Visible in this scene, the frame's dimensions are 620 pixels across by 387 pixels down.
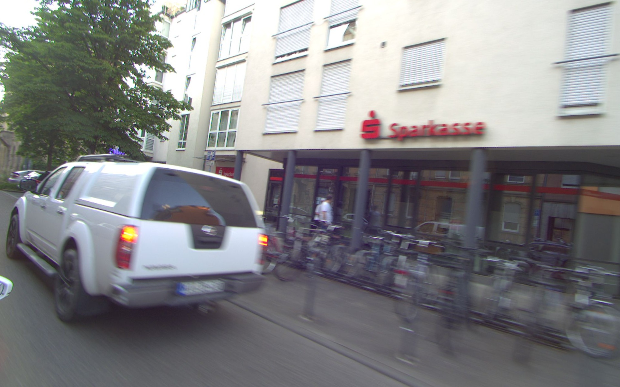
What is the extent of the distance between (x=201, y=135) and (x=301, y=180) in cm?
976

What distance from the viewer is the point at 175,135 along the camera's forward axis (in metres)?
22.8

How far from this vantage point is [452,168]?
32.1ft

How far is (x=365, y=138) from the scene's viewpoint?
9.69 meters

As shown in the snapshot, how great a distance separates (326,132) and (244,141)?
4.32 m

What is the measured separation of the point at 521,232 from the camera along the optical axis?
341 inches

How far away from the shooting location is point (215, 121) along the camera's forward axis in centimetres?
2122

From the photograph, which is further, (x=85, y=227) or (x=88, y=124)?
(x=88, y=124)

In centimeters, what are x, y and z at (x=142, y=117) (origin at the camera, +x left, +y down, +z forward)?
(844, -409, 1592)

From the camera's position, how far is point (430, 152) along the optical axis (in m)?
9.03

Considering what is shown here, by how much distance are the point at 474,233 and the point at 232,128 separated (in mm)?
15240

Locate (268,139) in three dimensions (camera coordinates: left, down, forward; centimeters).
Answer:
(169, -240, 1259)

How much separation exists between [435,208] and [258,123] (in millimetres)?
7576

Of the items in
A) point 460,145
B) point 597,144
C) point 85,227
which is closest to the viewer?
point 85,227

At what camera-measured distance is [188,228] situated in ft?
10.4

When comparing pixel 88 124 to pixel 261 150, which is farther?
pixel 88 124

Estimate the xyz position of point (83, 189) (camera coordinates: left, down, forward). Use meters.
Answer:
(2.74, -0.14, 3.83)

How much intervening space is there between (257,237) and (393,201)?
8.31 m

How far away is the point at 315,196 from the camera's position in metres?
13.1

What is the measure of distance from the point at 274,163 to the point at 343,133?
756cm

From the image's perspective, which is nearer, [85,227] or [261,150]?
[85,227]

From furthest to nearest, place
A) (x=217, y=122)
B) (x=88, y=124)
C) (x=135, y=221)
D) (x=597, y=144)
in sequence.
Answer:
1. (x=217, y=122)
2. (x=88, y=124)
3. (x=597, y=144)
4. (x=135, y=221)

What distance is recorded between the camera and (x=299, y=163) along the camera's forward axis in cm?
1377
